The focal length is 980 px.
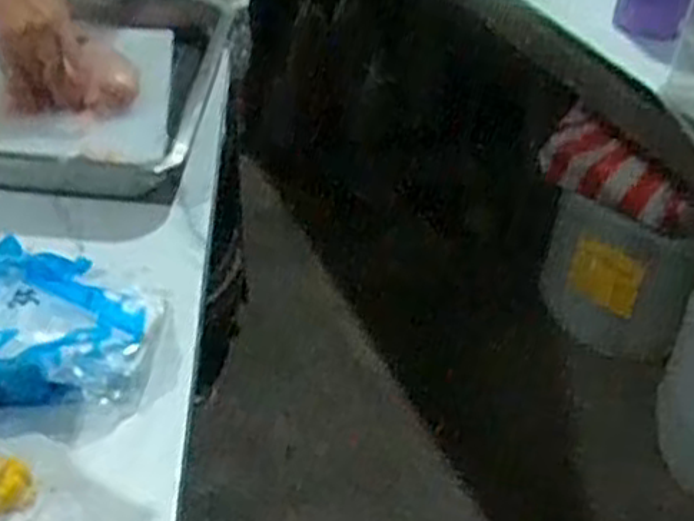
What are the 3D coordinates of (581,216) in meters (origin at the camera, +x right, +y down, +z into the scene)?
(0.416, -0.076, 1.786)

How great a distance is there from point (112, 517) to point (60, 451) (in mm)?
58

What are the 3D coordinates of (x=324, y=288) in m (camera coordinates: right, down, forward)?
(-0.050, 0.060, 2.085)

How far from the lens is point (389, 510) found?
1442 mm

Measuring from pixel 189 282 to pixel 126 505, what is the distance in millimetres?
210

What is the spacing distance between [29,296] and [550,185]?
127.1 centimetres

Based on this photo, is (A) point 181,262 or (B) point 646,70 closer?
(A) point 181,262

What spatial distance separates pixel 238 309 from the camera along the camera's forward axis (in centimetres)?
171.7

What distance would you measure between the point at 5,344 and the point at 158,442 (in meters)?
0.111

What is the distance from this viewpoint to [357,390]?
1644 millimetres

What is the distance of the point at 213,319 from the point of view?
1662 millimetres

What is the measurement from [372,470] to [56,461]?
99.8 cm

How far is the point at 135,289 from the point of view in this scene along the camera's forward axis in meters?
0.693

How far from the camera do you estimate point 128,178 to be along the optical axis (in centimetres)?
77.4

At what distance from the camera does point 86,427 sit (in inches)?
22.67

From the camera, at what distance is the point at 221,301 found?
1.689 m

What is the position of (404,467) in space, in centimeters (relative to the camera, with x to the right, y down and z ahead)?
(9.0, 32.6, 153.6)

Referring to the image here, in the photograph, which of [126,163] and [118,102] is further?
[118,102]

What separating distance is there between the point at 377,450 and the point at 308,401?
0.147 m

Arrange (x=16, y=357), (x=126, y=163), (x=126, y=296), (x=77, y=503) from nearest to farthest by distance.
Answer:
(x=77, y=503)
(x=16, y=357)
(x=126, y=296)
(x=126, y=163)

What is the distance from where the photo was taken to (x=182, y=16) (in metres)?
1.151

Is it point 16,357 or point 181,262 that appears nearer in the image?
point 16,357

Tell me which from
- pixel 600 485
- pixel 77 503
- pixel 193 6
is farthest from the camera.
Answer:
pixel 600 485
